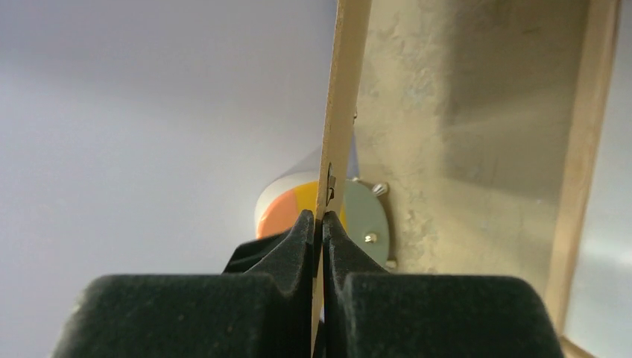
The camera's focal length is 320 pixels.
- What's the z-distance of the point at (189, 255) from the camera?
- 0.651 metres
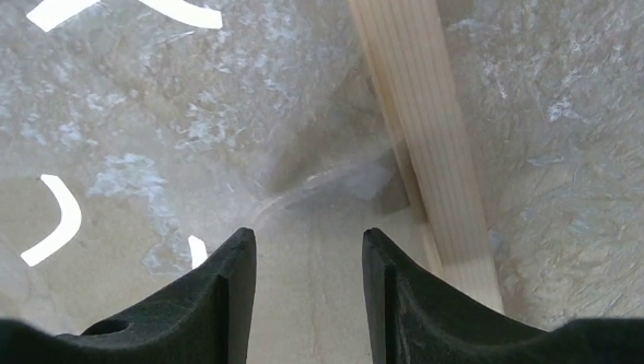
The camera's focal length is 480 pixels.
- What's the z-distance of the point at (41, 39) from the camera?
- 0.140 metres
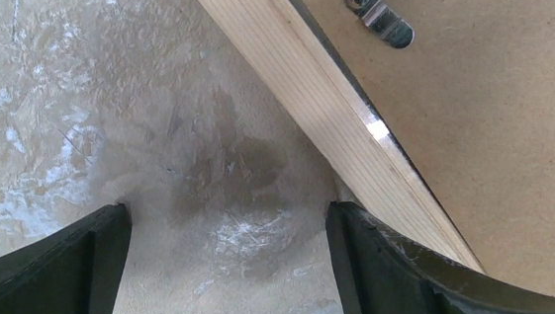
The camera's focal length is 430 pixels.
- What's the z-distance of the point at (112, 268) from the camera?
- 0.131 metres
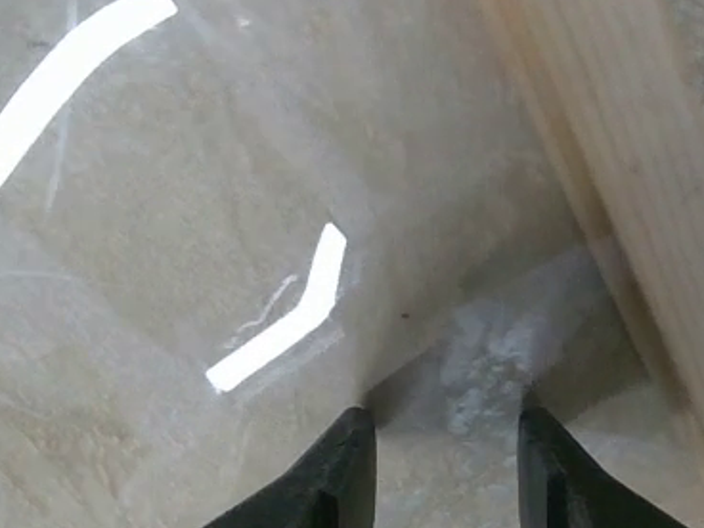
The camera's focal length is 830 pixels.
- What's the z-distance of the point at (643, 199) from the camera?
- 0.121 metres
